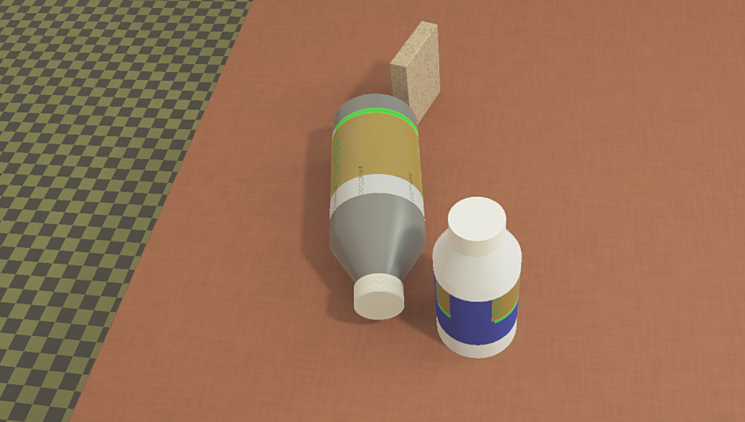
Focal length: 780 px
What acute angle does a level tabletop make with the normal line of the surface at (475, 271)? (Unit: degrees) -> 29 deg
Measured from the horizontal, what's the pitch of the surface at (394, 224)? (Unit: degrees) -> 39 deg
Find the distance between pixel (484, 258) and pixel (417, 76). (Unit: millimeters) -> 209 mm
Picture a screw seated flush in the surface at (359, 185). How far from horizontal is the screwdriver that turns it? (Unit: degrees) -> 75 deg
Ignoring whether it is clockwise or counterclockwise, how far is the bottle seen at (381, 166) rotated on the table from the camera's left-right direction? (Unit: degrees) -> 89 deg
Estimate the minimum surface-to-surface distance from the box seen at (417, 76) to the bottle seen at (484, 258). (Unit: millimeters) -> 152 mm
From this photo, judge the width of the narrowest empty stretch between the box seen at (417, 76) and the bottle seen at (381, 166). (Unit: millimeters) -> 20 mm
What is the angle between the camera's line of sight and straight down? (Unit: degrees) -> 41 deg
